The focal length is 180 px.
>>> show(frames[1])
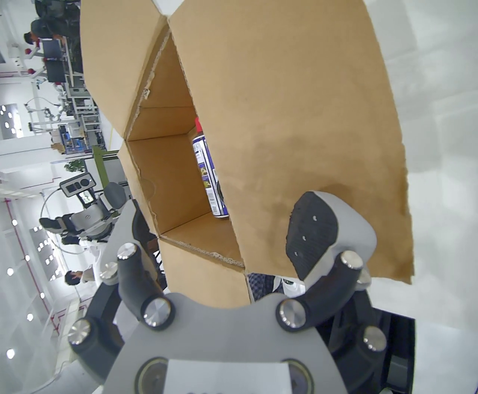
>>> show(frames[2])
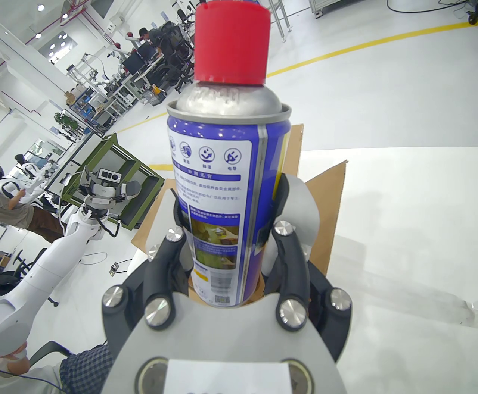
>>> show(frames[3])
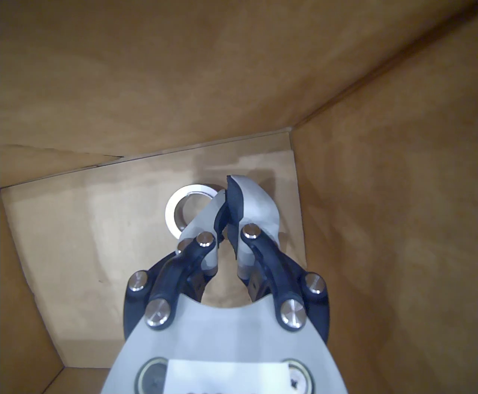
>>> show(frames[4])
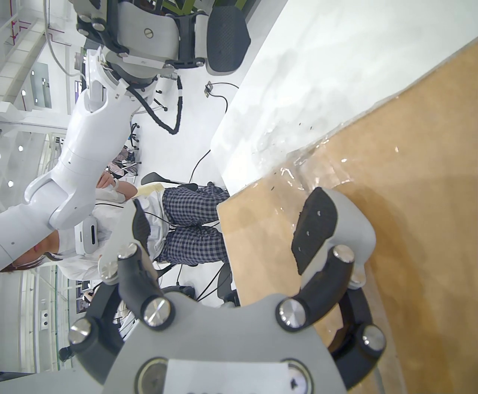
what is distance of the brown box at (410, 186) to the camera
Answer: The camera is 3.0 in from the brown box at (410, 186).
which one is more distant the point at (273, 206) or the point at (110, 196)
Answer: The point at (110, 196) is further away.
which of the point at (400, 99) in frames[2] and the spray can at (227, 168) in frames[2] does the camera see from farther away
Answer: The farther one is the point at (400, 99) in frames[2].
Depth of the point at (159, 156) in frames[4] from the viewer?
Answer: About 105.3 in from the camera.
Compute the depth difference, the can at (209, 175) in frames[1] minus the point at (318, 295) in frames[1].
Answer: Something like 10.8 in.
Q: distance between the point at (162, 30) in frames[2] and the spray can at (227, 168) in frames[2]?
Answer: Roughly 190.8 in in a straight line.
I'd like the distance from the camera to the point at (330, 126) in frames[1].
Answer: Estimated at 3.9 in.
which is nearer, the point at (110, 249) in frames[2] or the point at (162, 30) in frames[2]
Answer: That's the point at (110, 249) in frames[2].
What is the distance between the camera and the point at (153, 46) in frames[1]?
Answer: Depth: 6.4 in.
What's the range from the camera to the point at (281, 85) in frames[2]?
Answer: I'd say 80.9 in.
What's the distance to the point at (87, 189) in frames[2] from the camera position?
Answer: Around 18.2 in.
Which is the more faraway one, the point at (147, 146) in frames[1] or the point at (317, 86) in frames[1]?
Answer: Probably the point at (147, 146) in frames[1].
